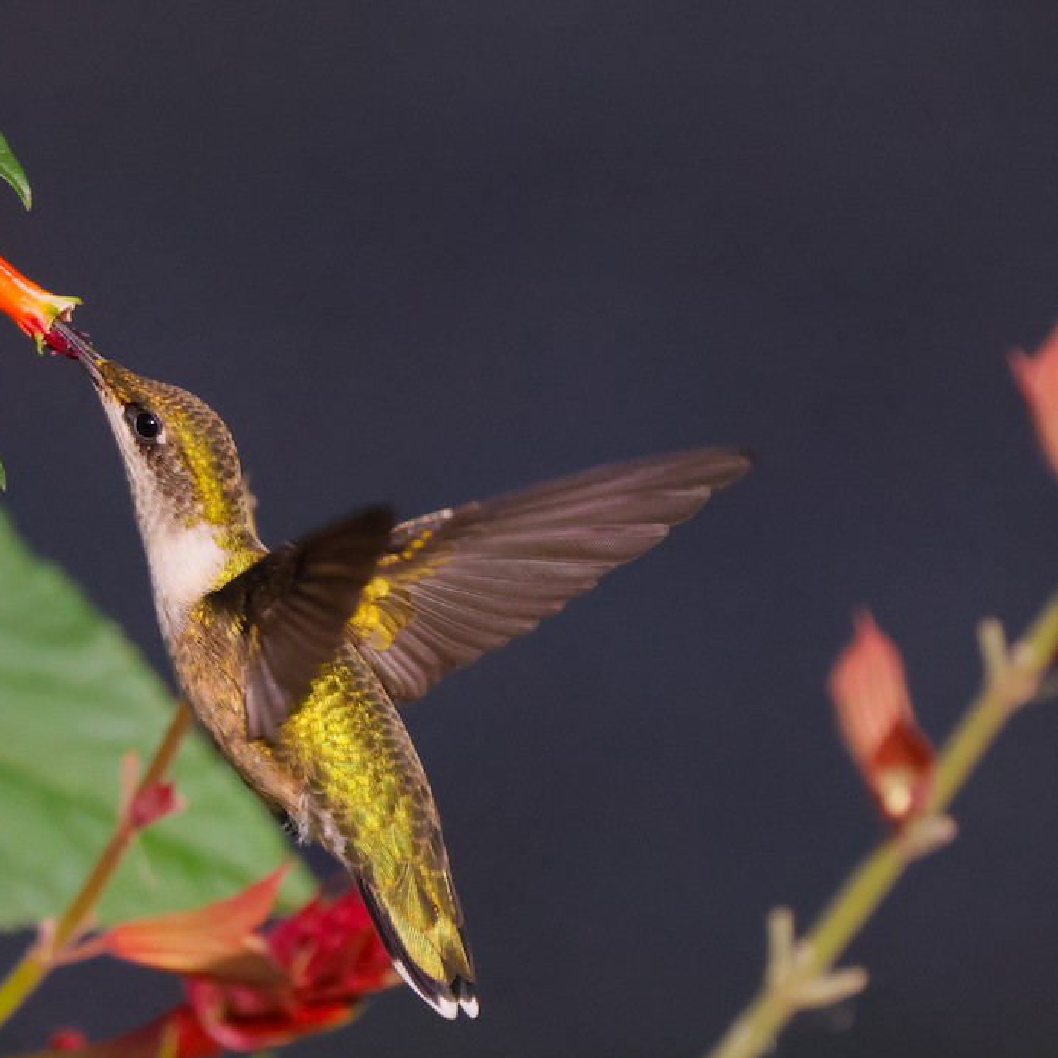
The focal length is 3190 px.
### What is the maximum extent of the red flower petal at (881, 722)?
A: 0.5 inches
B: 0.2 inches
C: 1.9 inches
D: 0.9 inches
D: 0.9 inches

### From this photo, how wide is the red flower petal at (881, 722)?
0.3 inches

